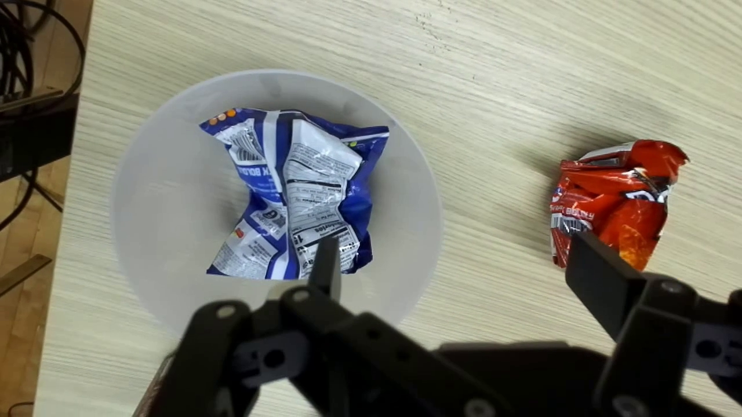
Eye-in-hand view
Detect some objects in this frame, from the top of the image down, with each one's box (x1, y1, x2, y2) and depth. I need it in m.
1. white plastic bowl: [111, 70, 442, 334]; 0.320 m
2. blue chip bag: [200, 108, 389, 280]; 0.287 m
3. red chip bag: [550, 140, 688, 270]; 0.302 m

